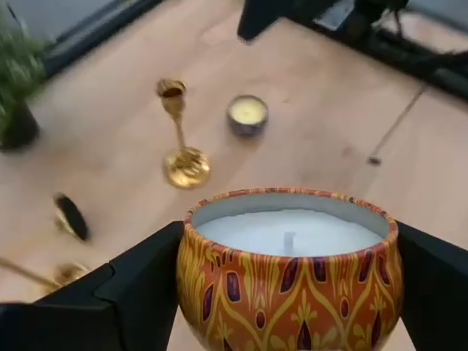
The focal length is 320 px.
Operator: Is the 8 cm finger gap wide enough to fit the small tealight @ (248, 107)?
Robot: yep
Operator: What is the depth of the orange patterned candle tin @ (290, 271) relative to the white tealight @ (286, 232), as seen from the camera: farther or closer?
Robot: closer
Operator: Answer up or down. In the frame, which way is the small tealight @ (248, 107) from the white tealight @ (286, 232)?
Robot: up
